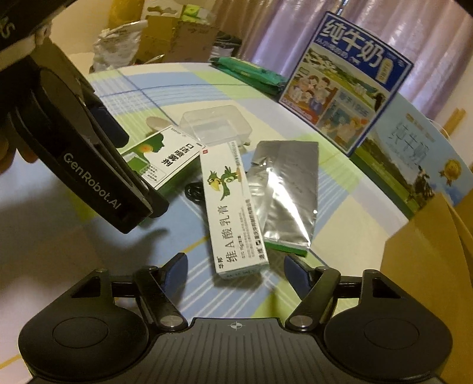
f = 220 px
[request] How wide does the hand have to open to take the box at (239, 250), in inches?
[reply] 1.5
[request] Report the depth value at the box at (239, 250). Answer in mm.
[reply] 161
